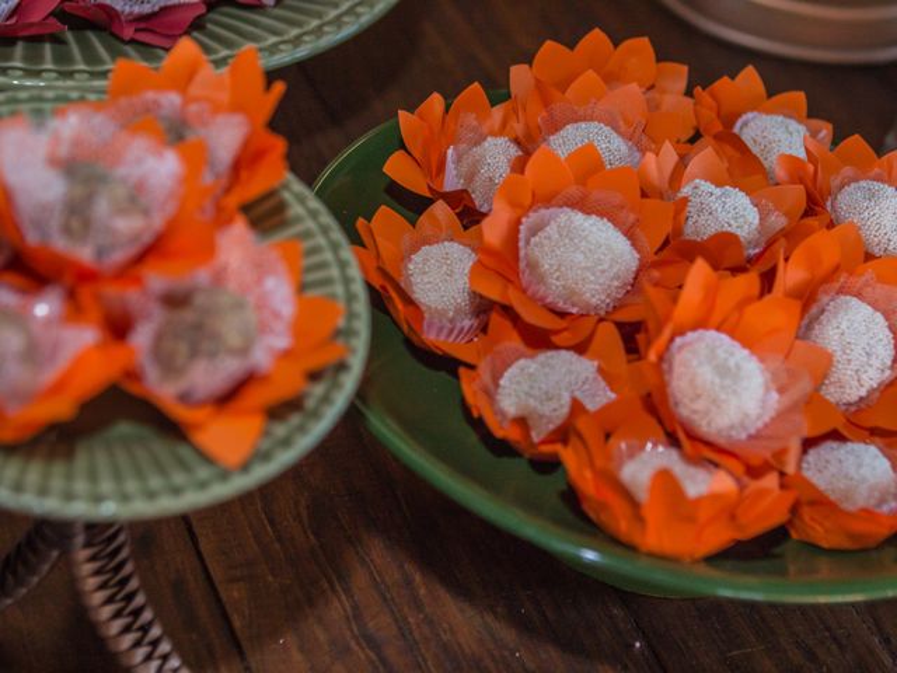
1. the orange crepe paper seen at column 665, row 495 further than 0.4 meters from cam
Yes.
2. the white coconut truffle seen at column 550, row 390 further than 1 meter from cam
No.
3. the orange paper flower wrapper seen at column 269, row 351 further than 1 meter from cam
No.
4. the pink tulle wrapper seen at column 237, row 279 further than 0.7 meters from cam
No.
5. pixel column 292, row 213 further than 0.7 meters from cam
No.
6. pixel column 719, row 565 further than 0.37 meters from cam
Yes.
